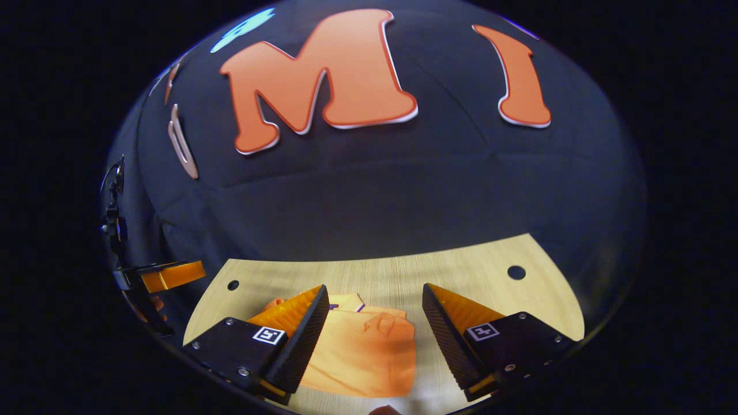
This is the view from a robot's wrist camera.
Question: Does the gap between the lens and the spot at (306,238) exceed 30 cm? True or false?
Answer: True

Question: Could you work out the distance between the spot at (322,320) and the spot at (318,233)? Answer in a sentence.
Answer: Taking depth into account, the spot at (322,320) and the spot at (318,233) are 33.4 cm apart.

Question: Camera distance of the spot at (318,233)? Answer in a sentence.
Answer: The z-distance from the camera to the spot at (318,233) is 43.3 cm.

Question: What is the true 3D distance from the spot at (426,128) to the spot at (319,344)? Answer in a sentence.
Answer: The Euclidean distance from the spot at (426,128) to the spot at (319,344) measures 49.6 cm.

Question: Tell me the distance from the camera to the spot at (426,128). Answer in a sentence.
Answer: Relative to the camera, the spot at (426,128) sits at a depth of 26.3 cm.

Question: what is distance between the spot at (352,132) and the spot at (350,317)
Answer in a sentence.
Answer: The distance separating the spot at (352,132) and the spot at (350,317) is roughly 40.0 cm.

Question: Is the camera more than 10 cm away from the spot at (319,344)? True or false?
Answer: True

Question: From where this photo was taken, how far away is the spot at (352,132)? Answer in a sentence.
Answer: The spot at (352,132) lies at roughly 27.2 cm from the camera.

